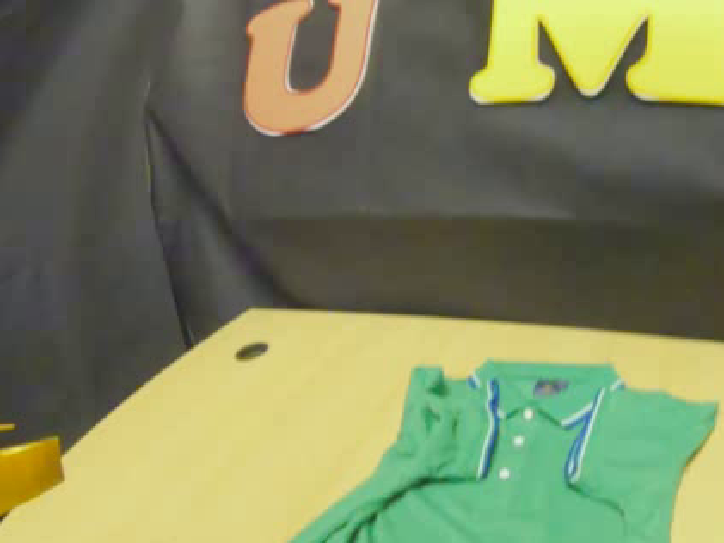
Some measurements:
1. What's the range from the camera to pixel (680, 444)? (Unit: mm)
Approx. 388 millimeters.
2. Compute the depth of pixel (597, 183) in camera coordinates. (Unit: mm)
Approx. 621 millimeters.
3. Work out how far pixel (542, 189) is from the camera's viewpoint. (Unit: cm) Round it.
Approx. 66 centimeters.
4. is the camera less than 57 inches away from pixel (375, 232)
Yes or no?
Yes.
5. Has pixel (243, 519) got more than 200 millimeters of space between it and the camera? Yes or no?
Yes.
